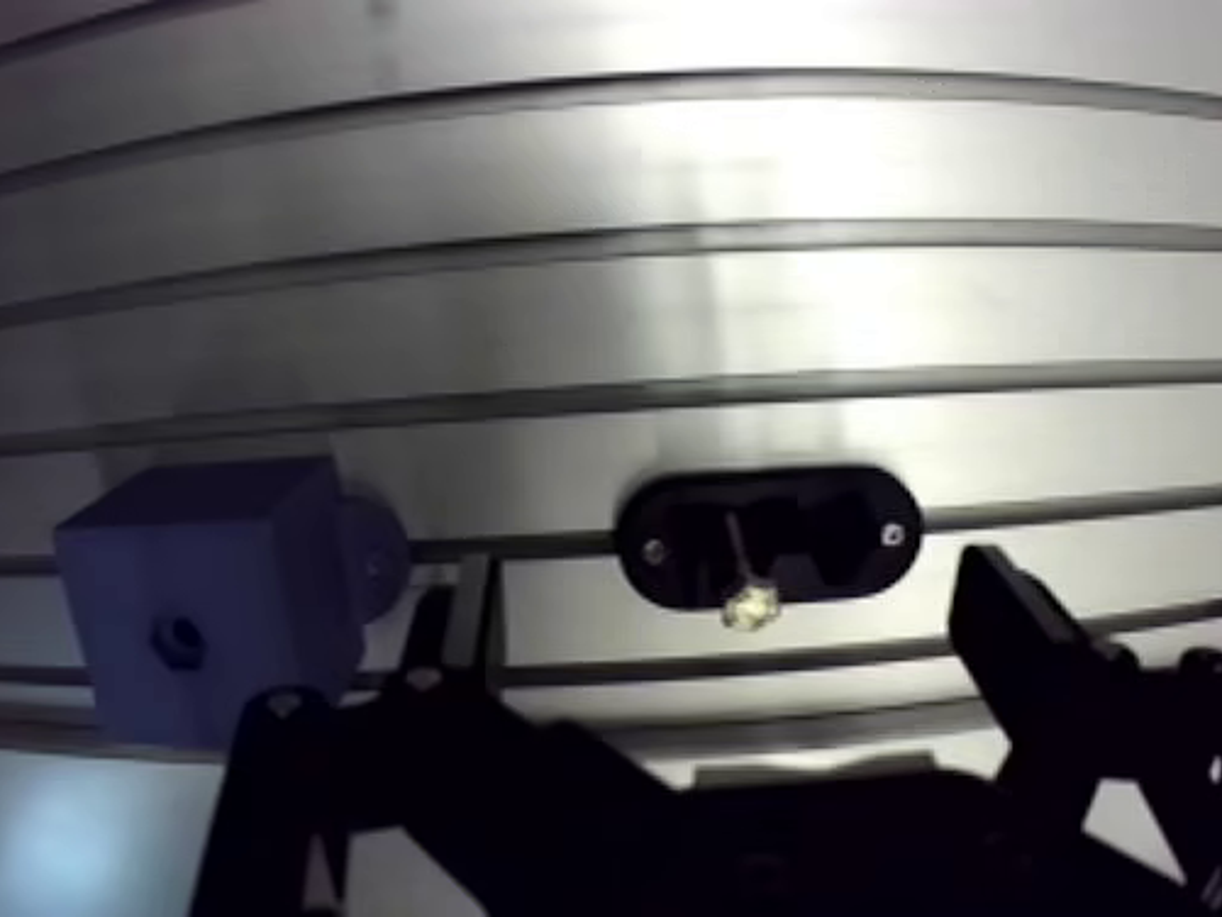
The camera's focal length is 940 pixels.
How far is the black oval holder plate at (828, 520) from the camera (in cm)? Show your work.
Actual size ≈ 10.4 cm
Edges: (616, 545), (923, 529)
Size in the image = sqrt((923 - 616)^2 + (545 - 529)^2) = 307 px
Distance from the camera = focal length * actual size / size in the image = 940 * 10.4 / 307 = 31.8 cm
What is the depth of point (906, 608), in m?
0.320
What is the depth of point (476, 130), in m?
0.284
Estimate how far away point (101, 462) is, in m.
0.319
